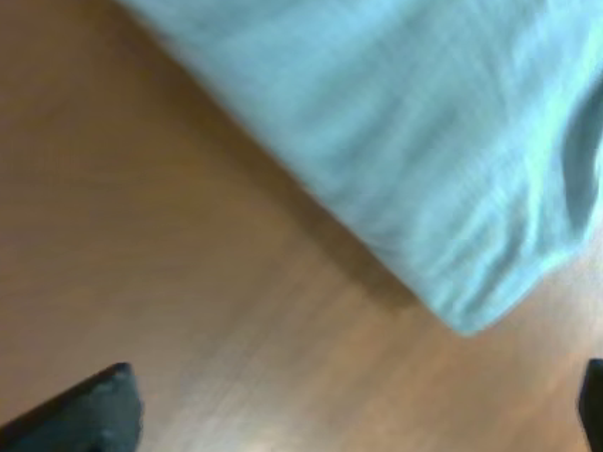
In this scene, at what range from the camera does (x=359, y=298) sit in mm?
248

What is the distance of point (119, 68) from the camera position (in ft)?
0.641

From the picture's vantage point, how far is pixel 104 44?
192 mm

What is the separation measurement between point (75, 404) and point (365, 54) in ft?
0.514

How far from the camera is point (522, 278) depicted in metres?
0.228

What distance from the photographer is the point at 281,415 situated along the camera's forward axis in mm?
259

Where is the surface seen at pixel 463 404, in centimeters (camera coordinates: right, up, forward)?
(10.5, -11.6, 28.8)

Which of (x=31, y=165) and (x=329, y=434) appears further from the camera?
(x=329, y=434)

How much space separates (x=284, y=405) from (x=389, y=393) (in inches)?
2.49

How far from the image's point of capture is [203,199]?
216 millimetres

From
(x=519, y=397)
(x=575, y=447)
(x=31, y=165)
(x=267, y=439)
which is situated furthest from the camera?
(x=575, y=447)

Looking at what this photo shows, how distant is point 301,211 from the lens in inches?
8.96

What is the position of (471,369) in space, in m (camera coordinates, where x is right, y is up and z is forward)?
(0.108, -0.091, 0.281)

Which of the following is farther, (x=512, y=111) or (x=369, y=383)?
(x=369, y=383)

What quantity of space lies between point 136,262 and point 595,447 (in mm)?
189

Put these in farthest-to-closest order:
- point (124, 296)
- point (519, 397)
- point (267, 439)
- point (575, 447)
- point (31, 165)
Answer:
point (575, 447) → point (519, 397) → point (267, 439) → point (124, 296) → point (31, 165)

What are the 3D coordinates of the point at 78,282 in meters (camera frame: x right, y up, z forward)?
(-0.096, -0.025, 0.215)

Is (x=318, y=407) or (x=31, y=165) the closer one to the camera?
(x=31, y=165)

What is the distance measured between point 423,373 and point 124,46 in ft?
0.758

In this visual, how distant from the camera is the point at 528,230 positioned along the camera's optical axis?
0.220 metres

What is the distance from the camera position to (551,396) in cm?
30.5

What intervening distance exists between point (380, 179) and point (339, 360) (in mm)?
113

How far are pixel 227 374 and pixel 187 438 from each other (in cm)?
4.1
